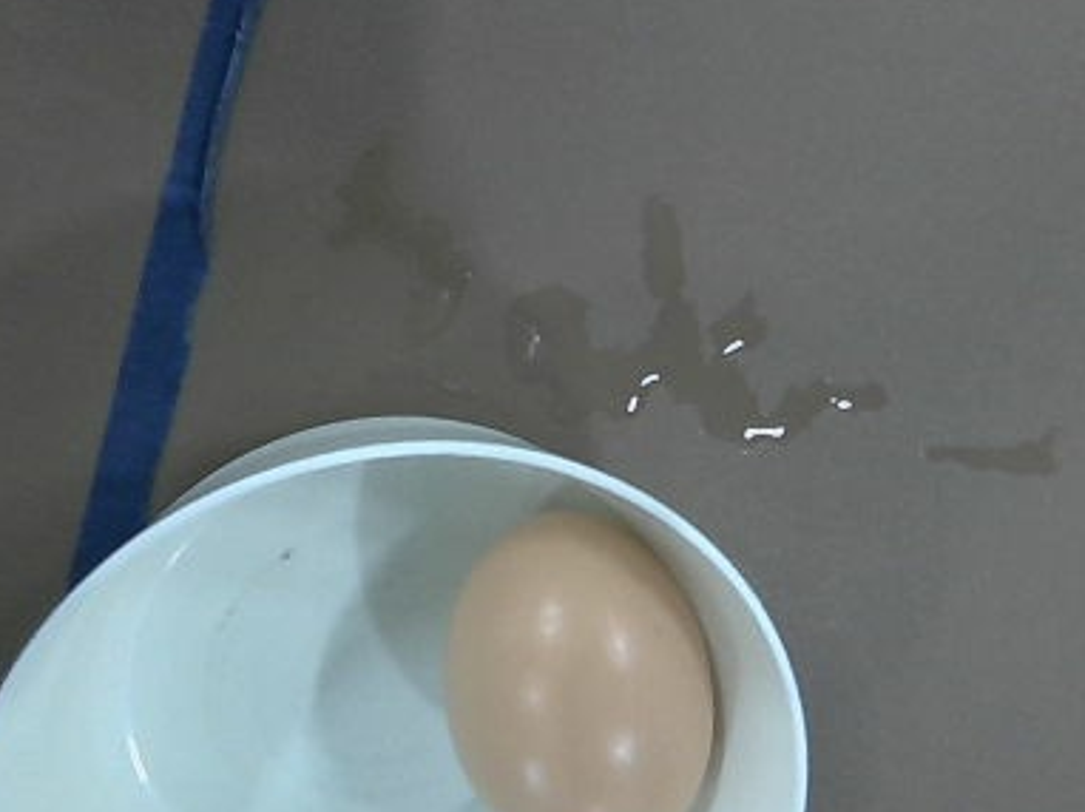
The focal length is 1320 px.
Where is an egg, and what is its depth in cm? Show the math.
Pixel: (609, 750)
Edges: (447, 688), (714, 688)
Apparent size = 714 - 447 = 267 px
Physical size: about 4.4 cm
Depth = focal length * physical size / apparent size = 1320 * 4.4 / 267 = 21.8 cm
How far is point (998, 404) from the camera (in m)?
0.251
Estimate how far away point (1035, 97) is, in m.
0.237
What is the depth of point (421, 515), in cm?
22.8
